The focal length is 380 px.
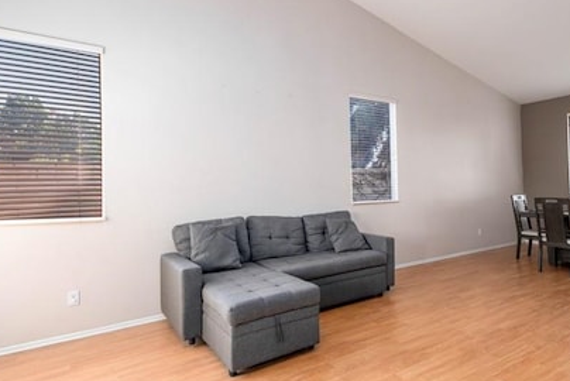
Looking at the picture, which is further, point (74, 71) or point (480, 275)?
point (480, 275)

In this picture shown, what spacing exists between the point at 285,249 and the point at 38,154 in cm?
228

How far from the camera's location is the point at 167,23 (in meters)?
3.80

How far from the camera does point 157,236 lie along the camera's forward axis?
3.78 m

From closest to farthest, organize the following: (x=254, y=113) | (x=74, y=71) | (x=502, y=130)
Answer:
(x=74, y=71)
(x=254, y=113)
(x=502, y=130)

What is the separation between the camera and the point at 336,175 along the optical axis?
478 centimetres

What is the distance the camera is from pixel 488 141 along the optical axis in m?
6.30

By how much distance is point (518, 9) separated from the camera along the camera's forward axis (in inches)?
159

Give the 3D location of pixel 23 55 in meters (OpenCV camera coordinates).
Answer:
(-2.03, -1.08, 3.33)

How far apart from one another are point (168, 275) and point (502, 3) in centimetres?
462

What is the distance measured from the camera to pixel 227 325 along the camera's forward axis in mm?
2599

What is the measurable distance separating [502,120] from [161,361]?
21.9 feet

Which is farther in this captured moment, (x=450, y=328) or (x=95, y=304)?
(x=95, y=304)

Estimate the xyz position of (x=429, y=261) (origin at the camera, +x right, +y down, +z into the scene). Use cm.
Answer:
(221, 108, 546)

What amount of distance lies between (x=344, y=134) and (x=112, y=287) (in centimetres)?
303

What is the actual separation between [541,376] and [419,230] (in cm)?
334

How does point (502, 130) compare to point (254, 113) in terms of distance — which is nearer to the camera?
point (254, 113)

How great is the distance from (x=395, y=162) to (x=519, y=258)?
248cm

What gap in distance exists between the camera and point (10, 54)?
10.8ft

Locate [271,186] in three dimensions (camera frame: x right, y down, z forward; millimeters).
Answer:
(-117, -45, 4337)

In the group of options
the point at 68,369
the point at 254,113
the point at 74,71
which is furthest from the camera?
the point at 254,113

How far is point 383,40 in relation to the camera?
5.14 metres

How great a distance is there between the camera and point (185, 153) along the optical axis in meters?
3.89
